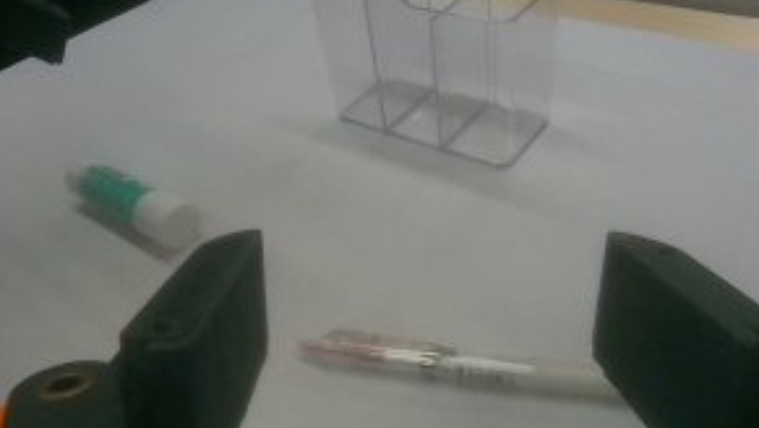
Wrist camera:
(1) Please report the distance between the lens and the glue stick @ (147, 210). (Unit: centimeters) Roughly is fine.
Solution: 29 centimeters
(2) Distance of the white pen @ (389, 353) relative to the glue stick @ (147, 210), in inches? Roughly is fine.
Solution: 6 inches
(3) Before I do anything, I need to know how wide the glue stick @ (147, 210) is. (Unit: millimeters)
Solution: 24 millimeters
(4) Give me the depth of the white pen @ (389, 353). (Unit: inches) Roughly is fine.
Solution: 9 inches
